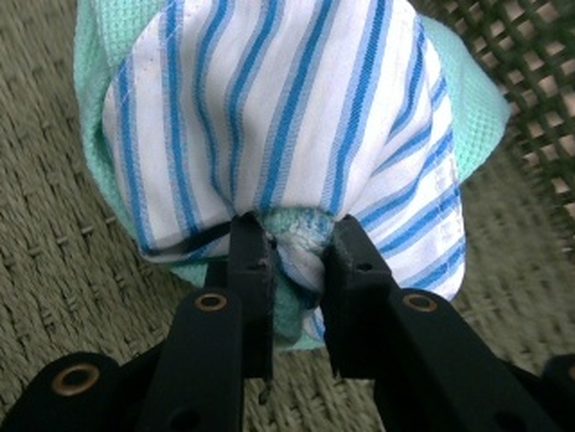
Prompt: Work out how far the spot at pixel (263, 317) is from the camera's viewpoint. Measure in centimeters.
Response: 8 centimeters

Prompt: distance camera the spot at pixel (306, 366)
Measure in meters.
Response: 0.16 meters

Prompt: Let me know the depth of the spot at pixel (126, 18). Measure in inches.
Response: 4 inches

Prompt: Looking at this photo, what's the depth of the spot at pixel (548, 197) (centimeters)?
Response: 19 centimeters

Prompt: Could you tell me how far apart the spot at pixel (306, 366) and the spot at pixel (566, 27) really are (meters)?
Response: 0.16 meters

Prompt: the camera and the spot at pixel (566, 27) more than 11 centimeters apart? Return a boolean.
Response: true

